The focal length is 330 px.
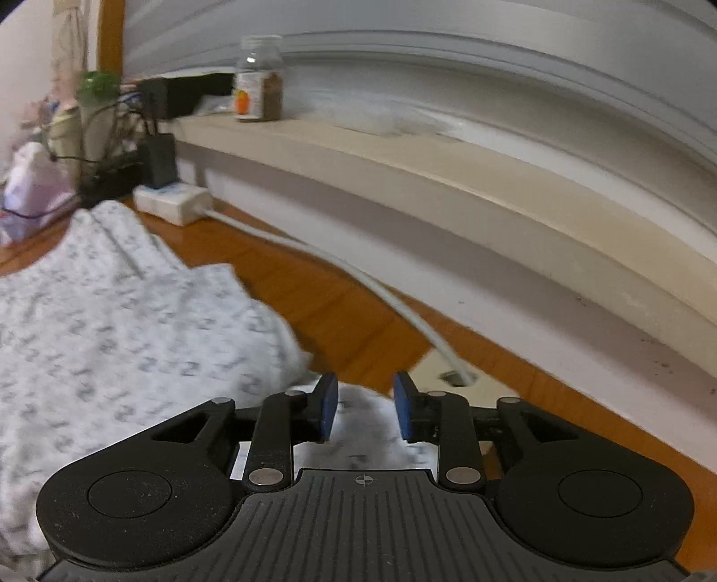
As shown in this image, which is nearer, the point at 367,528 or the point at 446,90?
the point at 367,528

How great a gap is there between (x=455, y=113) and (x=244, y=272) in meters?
0.226

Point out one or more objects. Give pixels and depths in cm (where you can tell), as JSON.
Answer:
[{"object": "white cable", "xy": [359, 273]}, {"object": "pale printed garment", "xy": [112, 323]}, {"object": "power strip", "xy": [173, 204], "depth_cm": 31.1}, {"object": "low ledge", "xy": [448, 179], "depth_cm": 16.1}, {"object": "wooden floor", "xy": [341, 305], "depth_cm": 24.6}, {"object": "jar", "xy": [260, 81], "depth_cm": 24.1}]

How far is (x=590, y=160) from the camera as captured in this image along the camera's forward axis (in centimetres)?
19.8

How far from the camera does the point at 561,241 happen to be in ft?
0.434

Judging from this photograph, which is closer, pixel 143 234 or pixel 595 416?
pixel 595 416

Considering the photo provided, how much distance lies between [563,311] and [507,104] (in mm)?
168

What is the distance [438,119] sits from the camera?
0.824 feet

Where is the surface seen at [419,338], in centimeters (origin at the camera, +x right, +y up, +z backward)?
(3.6, -2.4, -22.6)

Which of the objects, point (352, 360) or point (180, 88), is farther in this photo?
point (180, 88)

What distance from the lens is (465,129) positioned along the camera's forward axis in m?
0.250

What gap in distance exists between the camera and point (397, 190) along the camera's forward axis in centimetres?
17.8

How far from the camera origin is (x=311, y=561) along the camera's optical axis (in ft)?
0.122

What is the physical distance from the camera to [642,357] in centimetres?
15.5

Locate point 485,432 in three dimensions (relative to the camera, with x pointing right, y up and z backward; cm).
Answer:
(3.2, -3.5, -8.1)

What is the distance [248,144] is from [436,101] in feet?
0.542

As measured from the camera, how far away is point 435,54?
0.213 m

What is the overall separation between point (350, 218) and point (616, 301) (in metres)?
0.202
